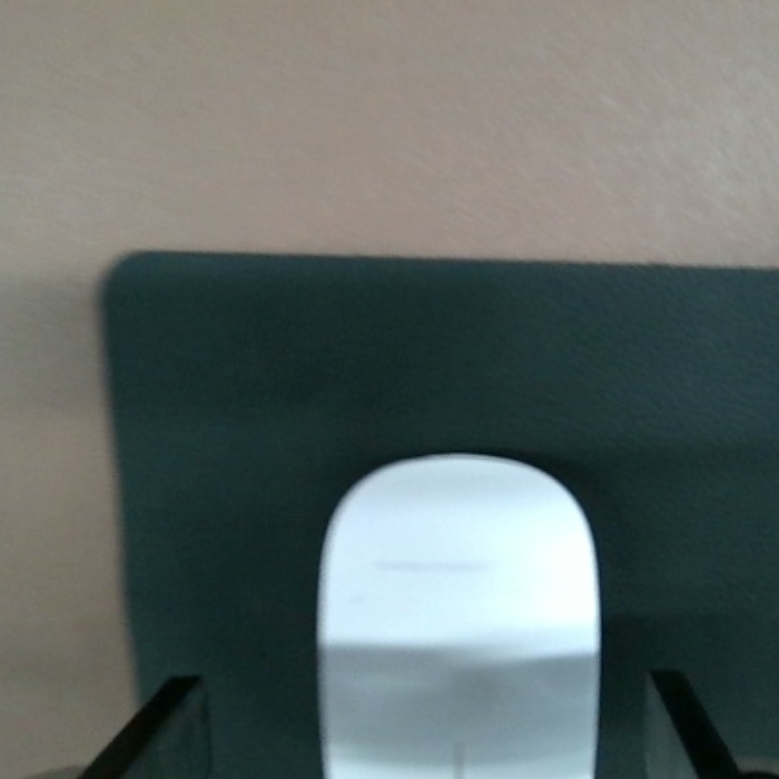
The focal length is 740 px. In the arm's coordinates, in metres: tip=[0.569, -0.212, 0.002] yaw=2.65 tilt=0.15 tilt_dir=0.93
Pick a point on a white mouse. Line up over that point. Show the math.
White mouse: pixel (457, 590)
Going straight down, the gripper lands at: (431, 687)
Offset right in the picture ≈ 0.007 m
Offset up in the picture ≈ 0.027 m
Picture right, in the arm's axes = (cos(yaw), sin(yaw)) = (cos(2.65), sin(2.65)) = (-0.882, 0.472)
Picture up, in the arm's axes = (-sin(yaw), cos(yaw)) = (-0.472, -0.882)
Move = offset right · picture right + offset up · picture up = 0.007 · (-0.882, 0.472) + 0.027 · (-0.472, -0.882) = (-0.019, -0.021) m
Target = tip + move = (0.569, -0.212) + (-0.019, -0.021) = (0.550, -0.233) m
Distance to move = √((-0.019)² + (-0.021)²) = 0.028 m
Already lined up (within 0.02 m)? 0.028 ≥ 0.02, so no
